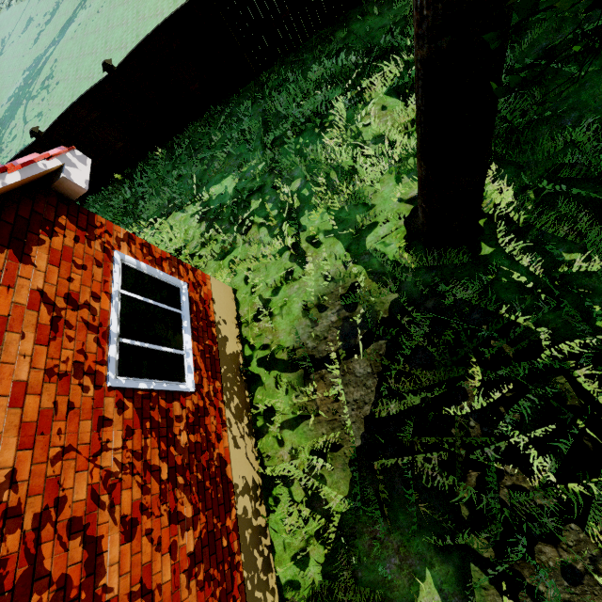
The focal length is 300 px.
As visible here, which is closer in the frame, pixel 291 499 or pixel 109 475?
pixel 109 475

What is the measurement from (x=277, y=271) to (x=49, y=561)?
526 centimetres

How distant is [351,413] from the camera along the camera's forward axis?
506cm

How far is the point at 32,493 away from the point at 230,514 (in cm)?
272

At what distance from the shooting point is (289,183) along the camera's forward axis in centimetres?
733

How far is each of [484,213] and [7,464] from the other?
6837mm

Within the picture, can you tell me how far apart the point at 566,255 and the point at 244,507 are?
625 cm

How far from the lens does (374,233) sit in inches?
232

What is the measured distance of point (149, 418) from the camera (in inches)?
154

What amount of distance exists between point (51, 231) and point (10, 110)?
28809 mm

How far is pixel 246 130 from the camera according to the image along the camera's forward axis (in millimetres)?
8734

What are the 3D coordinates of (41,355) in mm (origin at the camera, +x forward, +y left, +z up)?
(3102, 2670, -557)

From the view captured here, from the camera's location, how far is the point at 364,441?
4.84 metres

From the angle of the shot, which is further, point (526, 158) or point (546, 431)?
point (526, 158)

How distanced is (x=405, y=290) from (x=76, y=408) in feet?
16.1

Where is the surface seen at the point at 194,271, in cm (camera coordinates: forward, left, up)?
(599, 213, 59)

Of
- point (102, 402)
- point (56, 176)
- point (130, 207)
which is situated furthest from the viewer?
point (130, 207)

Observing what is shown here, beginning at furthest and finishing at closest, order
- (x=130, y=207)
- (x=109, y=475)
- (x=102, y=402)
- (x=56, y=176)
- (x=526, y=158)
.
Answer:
1. (x=130, y=207)
2. (x=526, y=158)
3. (x=56, y=176)
4. (x=102, y=402)
5. (x=109, y=475)

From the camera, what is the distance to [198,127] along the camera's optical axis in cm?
971

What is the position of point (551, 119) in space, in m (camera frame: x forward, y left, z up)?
(5.14, -4.28, 3.09)

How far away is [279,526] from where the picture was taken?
501 cm

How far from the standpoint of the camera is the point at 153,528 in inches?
135

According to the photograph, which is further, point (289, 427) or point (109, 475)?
point (289, 427)
